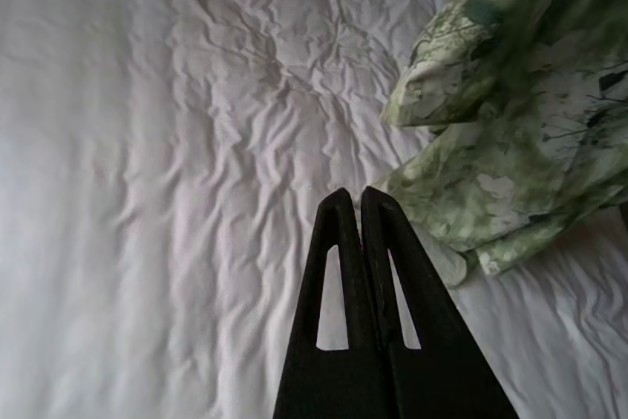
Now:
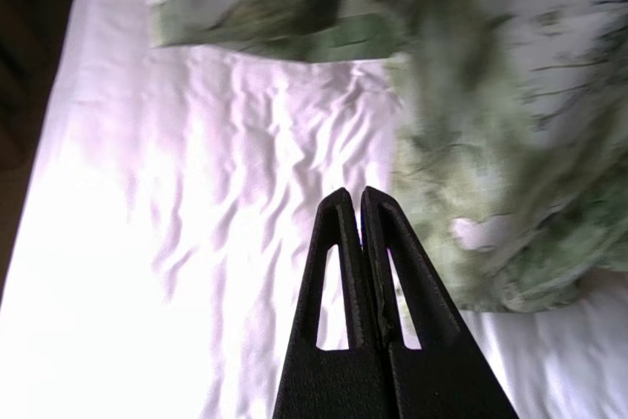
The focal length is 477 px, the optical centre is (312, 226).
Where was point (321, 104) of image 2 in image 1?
[257, 95]
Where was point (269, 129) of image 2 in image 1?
[209, 111]
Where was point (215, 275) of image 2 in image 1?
[161, 236]
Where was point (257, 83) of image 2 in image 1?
[197, 68]
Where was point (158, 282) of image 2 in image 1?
[105, 239]
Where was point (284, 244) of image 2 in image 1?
[224, 211]
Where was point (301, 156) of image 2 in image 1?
[238, 138]
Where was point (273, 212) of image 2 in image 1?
[214, 184]
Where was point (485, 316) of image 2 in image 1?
hidden
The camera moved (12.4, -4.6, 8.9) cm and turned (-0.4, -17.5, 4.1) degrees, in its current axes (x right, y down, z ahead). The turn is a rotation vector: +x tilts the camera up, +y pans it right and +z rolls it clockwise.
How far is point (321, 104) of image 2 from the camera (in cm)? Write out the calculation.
Match in image 1: (257, 95)
Lens distortion: small
Corrected for the turn = (257, 95) rotated by (0.4, 17.5, -4.1) degrees = (394, 89)
Parallax in x = 394 - 321 = 73 px
Pixels from centre = 394 - 312 = 82 px
Depth = (focal length · move right - pixels from centre · move ahead) / parallax = (477 · 12.4 - 82 · 8.9) / 73 = (5914.8 - 729.8) / 73 = 5185 / 73 = 71.0 cm
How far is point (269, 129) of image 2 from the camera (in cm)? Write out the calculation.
Match in image 1: (209, 111)
Lens distortion: small
Corrected for the turn = (209, 111) rotated by (0.4, 17.5, -4.1) degrees = (348, 112)
Parallax in x = 348 - 269 = 79 px
Pixels from centre = 348 - 312 = 36 px
Depth = (focal length · move right - pixels from centre · move ahead) / parallax = (477 · 12.4 - 36 · 8.9) / 79 = (5914.8 - 320.4) / 79 = 5594.4 / 79 = 70.8 cm
